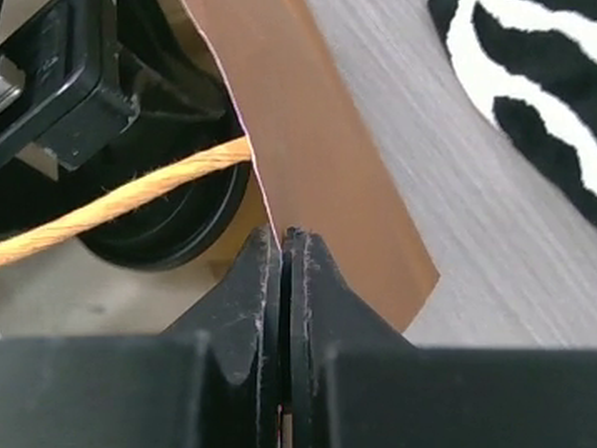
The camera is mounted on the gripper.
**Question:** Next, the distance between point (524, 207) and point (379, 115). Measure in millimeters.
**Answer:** 122

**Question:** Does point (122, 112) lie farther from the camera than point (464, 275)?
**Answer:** Nope.

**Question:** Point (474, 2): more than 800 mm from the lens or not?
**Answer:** Nope.

